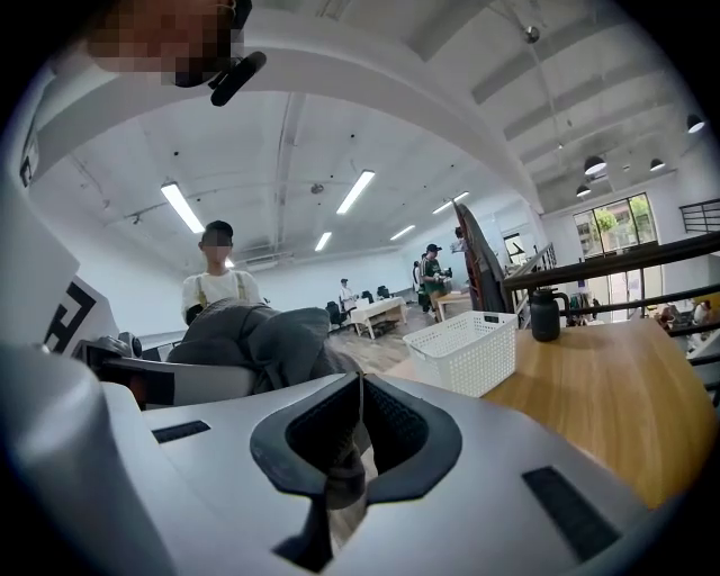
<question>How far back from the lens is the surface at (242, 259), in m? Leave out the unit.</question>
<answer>4.483</answer>
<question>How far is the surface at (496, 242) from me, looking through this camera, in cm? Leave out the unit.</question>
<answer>413.0</answer>
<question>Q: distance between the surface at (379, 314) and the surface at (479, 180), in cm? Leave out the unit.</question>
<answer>487.1</answer>
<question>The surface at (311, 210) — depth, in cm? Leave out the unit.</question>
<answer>401.4</answer>
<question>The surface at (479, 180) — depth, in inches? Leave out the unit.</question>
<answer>150.6</answer>
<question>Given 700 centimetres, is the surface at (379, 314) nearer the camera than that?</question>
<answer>Yes</answer>
